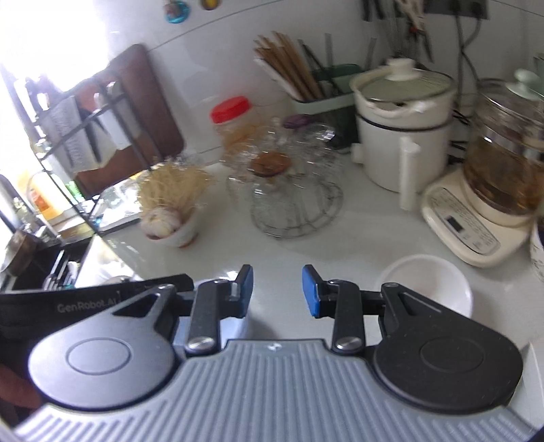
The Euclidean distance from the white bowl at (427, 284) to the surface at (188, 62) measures 60.6 cm.
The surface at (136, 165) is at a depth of 54.8 cm.
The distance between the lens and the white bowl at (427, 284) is 26.7 cm.
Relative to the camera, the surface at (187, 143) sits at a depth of 56.4 cm.
